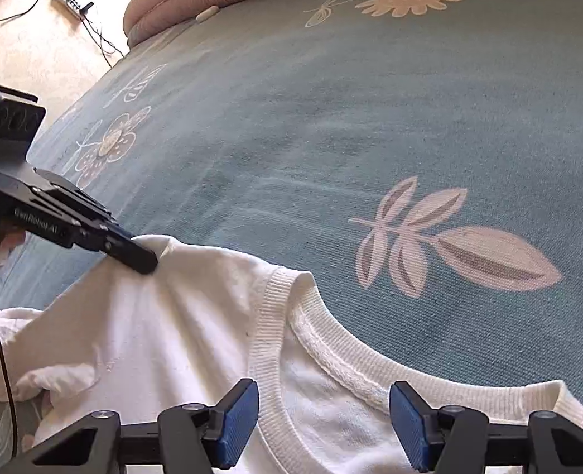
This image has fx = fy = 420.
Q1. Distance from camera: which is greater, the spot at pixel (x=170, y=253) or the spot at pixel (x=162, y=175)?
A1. spot at pixel (x=162, y=175)

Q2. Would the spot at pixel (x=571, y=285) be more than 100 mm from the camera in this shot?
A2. yes

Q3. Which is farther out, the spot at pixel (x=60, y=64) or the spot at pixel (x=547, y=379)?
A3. spot at pixel (x=60, y=64)

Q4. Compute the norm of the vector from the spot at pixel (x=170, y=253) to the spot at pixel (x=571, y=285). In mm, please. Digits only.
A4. 245

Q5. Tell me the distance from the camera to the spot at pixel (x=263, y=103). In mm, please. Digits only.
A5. 409

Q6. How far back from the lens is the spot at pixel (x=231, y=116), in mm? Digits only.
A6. 424

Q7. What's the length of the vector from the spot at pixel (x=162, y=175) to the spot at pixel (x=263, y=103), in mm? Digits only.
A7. 126

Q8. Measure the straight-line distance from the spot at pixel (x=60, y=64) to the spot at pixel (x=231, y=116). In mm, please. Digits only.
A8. 1616

